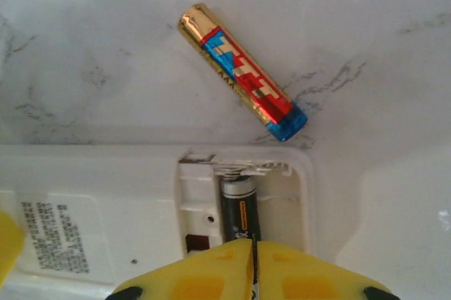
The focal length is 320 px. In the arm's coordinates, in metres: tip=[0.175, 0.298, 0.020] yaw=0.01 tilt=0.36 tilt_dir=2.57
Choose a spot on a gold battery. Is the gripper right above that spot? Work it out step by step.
Gold battery: at (243, 72)
Spot straight below the gripper: (263, 237)
Gap right in the picture ≈ -0.003 m
Gap up in the picture ≈ 0.052 m
Picture right, in the arm's axes = (cos(yaw), sin(yaw)) = (cos(0.01), sin(0.01)) = (1.000, 0.010)
Picture up, in the arm's axes = (-sin(yaw), cos(yaw)) = (-0.010, 1.000)
Move = gap right × picture right + gap up × picture up = -0.003 × (1.000, 0.010) + 0.052 × (-0.010, 1.000) = (-0.004, 0.052) m
Goal = tip + move = (0.175, 0.298) + (-0.004, 0.052) = (0.171, 0.350) m
Length of the move = √((-0.004)² + 0.052²) = 0.052 m
Lined up (within 0.02 m)? 0.052 ≥ 0.02, so no
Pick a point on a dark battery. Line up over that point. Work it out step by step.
Dark battery: at (238, 210)
Spot straight below the gripper: (263, 237)
Gap right in the picture ≈ -0.004 m
Gap up in the picture ≈ 0.015 m
Picture right, in the arm's axes = (cos(yaw), sin(yaw)) = (cos(0.01), sin(0.01)) = (1.000, 0.010)
Picture up, in the arm's axes = (-sin(yaw), cos(yaw)) = (-0.010, 1.000)
Move = gap right × picture right + gap up × picture up = -0.004 × (1.000, 0.010) + 0.015 × (-0.010, 1.000) = (-0.004, 0.015) m
Goal = tip + move = (0.175, 0.298) + (-0.004, 0.015) = (0.171, 0.313) m
Length of the move = √((-0.004)² + 0.015²) = 0.016 m
Lined up before the move (within 0.02 m)? 0.016 < 0.02, so yes
